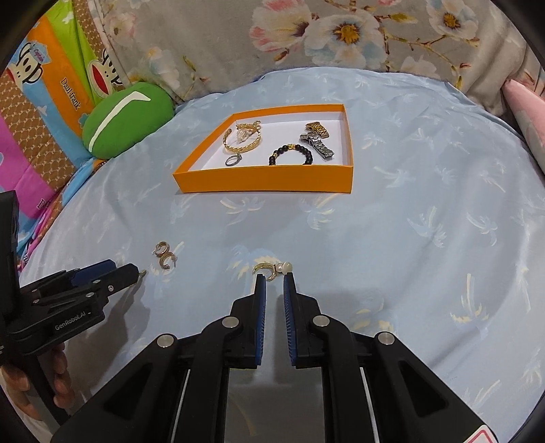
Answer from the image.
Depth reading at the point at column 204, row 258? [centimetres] 17.9
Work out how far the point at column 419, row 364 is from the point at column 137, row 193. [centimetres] 39.1
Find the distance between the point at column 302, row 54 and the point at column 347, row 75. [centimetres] 15.2
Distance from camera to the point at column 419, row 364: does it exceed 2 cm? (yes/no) yes
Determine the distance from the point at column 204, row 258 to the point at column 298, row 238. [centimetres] 8.4
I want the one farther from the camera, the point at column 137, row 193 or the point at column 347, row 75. point at column 347, row 75
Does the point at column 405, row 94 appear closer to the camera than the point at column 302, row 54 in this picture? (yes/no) yes
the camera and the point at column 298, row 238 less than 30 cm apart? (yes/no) yes
